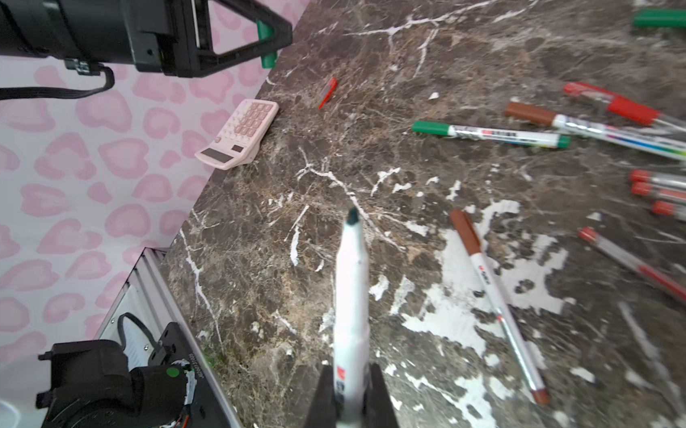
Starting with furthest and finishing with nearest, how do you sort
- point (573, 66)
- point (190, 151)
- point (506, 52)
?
point (190, 151) > point (506, 52) > point (573, 66)

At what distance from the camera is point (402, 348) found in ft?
0.813

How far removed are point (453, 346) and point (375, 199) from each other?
0.154 meters

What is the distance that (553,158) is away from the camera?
0.227 metres

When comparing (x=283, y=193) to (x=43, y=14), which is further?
(x=283, y=193)

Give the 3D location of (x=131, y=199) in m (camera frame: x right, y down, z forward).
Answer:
(-0.408, -0.028, 0.531)

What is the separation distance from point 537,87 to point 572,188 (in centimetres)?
10.2

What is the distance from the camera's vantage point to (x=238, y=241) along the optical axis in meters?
0.421

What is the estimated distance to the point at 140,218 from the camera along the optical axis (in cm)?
55.3

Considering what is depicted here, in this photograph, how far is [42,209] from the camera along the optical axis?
0.453m

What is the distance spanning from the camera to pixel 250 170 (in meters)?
0.465

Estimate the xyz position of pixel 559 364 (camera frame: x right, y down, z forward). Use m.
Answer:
(0.150, 0.097, 0.189)

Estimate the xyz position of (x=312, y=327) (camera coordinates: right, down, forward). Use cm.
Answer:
(-3.3, 11.7, 30.5)

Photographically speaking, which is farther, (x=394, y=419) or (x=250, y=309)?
(x=250, y=309)

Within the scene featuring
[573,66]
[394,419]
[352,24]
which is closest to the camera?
[394,419]

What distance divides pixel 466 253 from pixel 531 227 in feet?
0.178

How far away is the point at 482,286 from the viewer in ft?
0.751

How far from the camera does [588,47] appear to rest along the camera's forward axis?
0.781ft

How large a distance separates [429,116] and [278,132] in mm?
259

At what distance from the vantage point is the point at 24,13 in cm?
14.5

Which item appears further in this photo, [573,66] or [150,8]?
[573,66]

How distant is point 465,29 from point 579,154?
196 mm

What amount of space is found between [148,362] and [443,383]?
1.474ft
